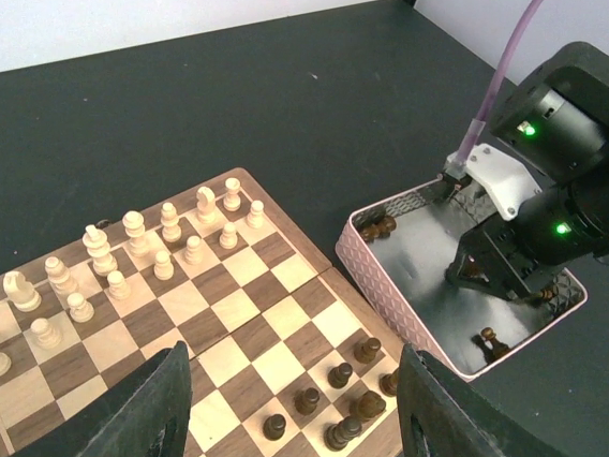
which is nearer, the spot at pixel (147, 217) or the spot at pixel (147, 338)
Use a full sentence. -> Measured from the camera, the closer of the spot at pixel (147, 217) and the spot at pixel (147, 338) is the spot at pixel (147, 338).
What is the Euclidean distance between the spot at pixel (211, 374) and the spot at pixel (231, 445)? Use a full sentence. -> The direct distance between the spot at pixel (211, 374) and the spot at pixel (231, 445) works out to 2.0 inches.
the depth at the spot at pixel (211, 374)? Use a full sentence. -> From the lens, the spot at pixel (211, 374) is about 12.1 inches away.
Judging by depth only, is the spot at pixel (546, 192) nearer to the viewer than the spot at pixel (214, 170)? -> Yes
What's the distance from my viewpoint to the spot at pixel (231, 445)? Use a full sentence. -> Judging by eye, the spot at pixel (231, 445) is 11.1 inches from the camera.
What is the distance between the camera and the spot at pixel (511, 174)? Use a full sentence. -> Relative to the camera, the spot at pixel (511, 174) sits at a depth of 13.8 inches.
